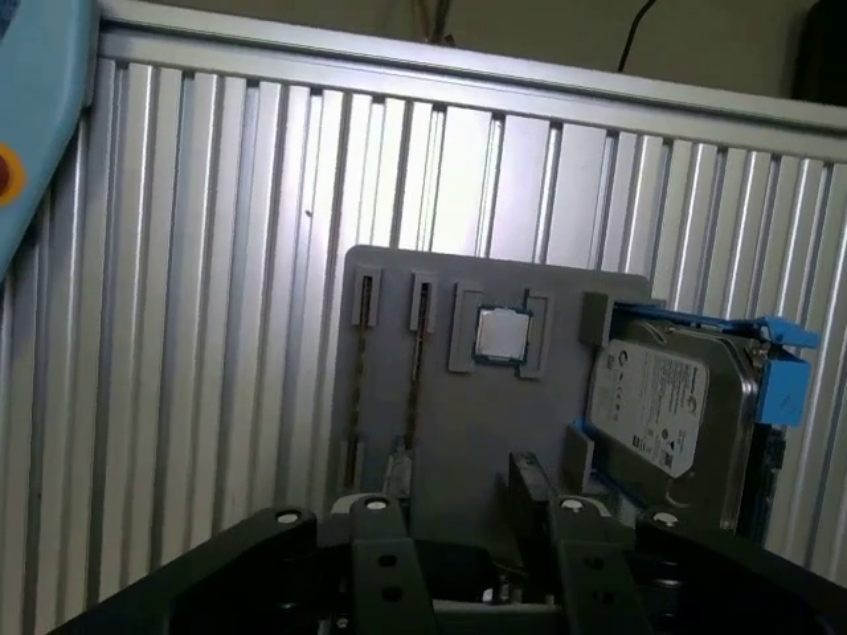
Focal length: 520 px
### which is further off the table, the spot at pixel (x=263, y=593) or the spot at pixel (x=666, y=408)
The spot at pixel (x=263, y=593).

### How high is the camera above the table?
35.0 centimetres.

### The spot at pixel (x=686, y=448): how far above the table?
12.2 centimetres.

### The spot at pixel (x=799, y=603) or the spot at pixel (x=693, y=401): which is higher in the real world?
The spot at pixel (x=799, y=603).

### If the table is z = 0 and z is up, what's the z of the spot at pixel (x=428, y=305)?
3.2 centimetres.

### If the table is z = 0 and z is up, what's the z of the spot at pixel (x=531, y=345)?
1.8 centimetres.

